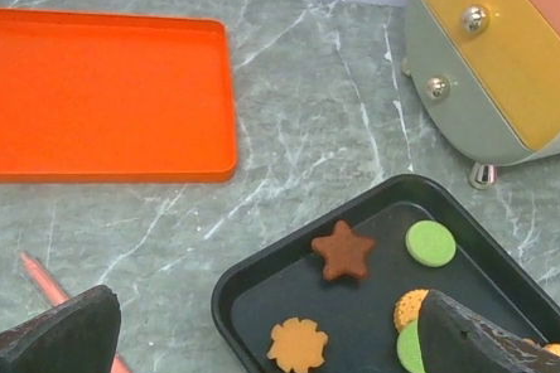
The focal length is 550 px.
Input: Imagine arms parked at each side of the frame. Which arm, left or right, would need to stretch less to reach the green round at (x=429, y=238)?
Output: right
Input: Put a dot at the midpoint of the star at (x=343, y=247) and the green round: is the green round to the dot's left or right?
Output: right
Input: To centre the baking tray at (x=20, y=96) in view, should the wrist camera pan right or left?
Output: left
